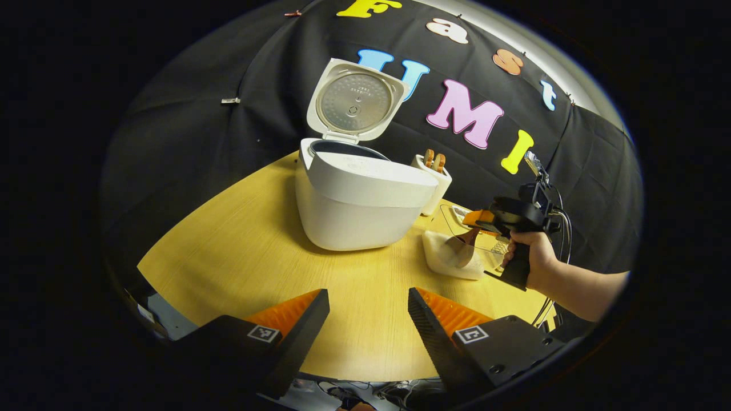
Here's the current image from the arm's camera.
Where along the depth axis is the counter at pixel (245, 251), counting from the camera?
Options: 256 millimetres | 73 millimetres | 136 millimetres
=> 256 millimetres
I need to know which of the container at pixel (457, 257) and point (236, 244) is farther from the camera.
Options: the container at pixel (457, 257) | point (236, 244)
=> the container at pixel (457, 257)
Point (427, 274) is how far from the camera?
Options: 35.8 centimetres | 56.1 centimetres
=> 35.8 centimetres
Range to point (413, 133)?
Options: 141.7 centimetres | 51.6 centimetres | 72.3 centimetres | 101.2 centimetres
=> 72.3 centimetres
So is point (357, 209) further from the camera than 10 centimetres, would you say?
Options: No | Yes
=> Yes
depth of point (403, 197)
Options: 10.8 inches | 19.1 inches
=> 10.8 inches
